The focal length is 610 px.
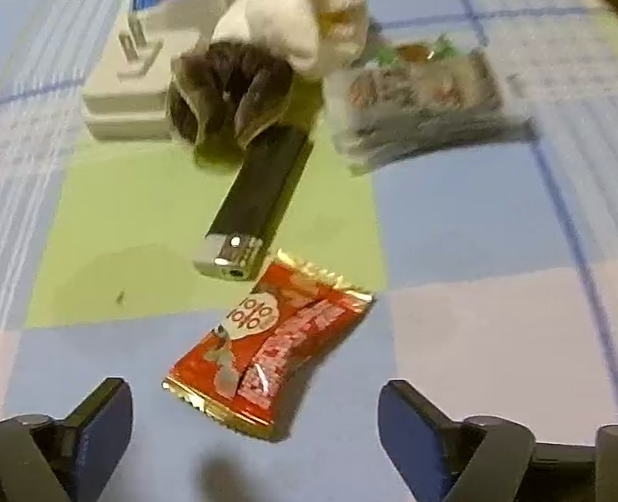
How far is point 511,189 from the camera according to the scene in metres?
0.247

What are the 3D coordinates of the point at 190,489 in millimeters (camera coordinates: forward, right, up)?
(186, -37, -77)

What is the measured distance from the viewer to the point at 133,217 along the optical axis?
267mm

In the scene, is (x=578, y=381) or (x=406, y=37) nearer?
(x=578, y=381)

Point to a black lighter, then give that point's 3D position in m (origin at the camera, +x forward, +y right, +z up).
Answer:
(259,204), at (0.250, -0.020, 0.019)

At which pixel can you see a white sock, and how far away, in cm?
(313, 12), 27.5 cm

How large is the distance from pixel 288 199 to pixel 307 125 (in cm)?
4.6

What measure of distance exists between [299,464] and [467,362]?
6.5 cm

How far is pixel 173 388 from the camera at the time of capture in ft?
0.665

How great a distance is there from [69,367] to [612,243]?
215mm

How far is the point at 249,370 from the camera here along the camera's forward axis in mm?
194

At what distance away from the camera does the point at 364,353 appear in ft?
0.692

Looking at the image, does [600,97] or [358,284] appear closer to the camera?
[358,284]

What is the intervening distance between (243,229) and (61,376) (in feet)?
0.299

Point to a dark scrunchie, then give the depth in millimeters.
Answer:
(225, 89), 263 millimeters

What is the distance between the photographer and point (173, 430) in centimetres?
20.1

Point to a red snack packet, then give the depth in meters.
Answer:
[270,343], 0.198 meters

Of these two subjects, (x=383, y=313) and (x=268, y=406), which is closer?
(x=268, y=406)

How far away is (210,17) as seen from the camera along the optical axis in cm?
33.1

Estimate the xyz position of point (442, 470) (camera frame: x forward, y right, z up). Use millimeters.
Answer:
(95, 22, -35)

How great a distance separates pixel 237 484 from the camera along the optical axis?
186 mm
